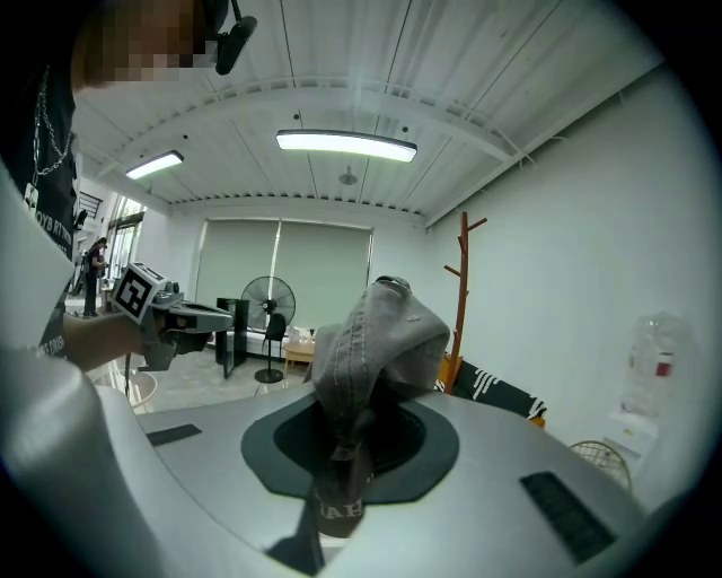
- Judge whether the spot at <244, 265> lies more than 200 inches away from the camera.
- No.
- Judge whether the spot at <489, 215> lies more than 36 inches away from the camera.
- Yes.
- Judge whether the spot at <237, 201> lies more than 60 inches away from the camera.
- Yes.
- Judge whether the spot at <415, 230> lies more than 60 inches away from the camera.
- Yes.
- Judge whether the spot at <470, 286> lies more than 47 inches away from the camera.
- Yes.
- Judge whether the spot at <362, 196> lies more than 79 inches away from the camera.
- Yes.
